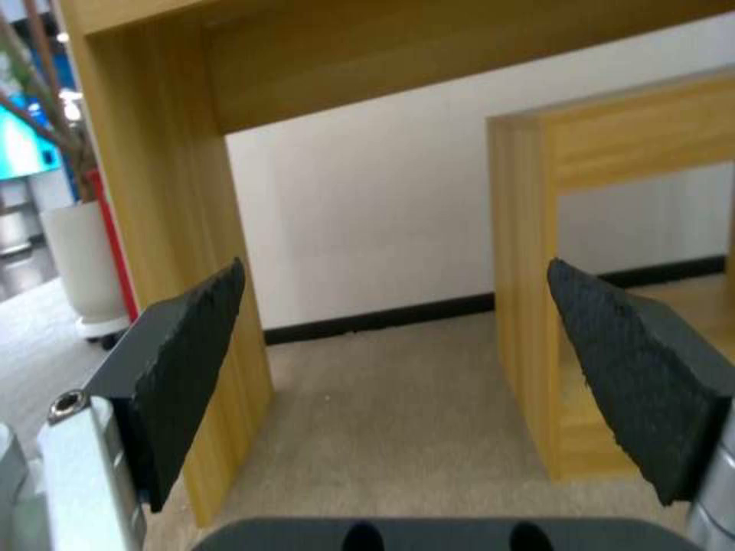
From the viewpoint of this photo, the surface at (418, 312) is 48.9 in away.
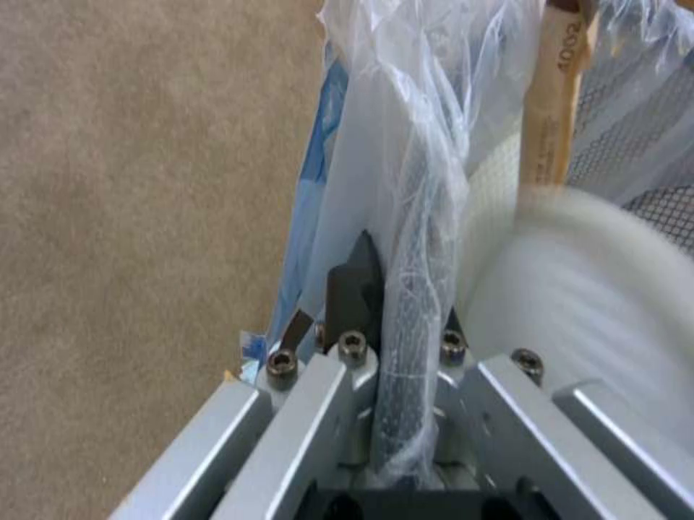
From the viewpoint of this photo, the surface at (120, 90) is 19.1 in away.
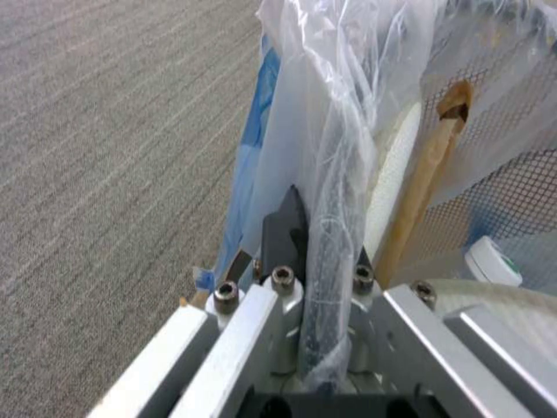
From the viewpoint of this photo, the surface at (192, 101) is 30.6 in away.
